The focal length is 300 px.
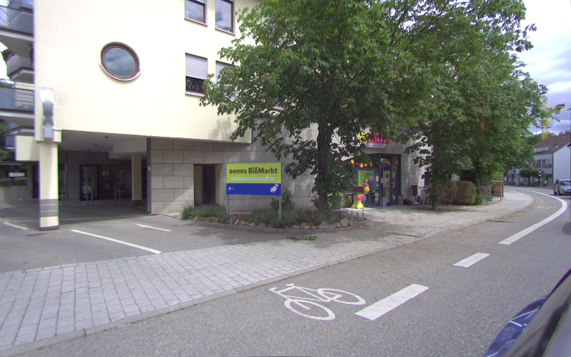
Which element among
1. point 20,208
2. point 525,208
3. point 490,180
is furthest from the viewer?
point 490,180

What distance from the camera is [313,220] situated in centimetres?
990

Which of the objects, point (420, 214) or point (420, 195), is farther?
point (420, 195)

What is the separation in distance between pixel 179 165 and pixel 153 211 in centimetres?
205

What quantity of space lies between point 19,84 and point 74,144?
15.2 feet

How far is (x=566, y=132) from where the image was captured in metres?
70.6

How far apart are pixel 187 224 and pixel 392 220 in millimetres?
7434

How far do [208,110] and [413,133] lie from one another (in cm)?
1259

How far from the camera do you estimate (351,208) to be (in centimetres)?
1462

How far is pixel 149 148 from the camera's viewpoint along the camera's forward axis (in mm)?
11973

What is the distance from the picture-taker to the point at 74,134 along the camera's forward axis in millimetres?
11094

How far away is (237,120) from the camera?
10.4 m

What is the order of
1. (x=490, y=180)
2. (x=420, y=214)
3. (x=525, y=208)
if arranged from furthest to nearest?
(x=490, y=180)
(x=525, y=208)
(x=420, y=214)

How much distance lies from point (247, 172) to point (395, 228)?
201 inches

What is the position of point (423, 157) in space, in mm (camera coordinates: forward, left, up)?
(18837, -9011, 1080)

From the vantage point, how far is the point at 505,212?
13495mm

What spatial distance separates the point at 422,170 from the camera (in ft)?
61.8

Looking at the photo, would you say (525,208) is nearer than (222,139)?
No

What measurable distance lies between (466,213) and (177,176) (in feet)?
42.2

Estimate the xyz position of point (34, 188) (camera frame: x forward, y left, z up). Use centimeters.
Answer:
(2970, 2489, -132)

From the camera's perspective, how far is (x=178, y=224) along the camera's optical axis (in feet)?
32.3

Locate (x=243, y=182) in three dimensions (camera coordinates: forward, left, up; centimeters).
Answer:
(987, 127, -24)
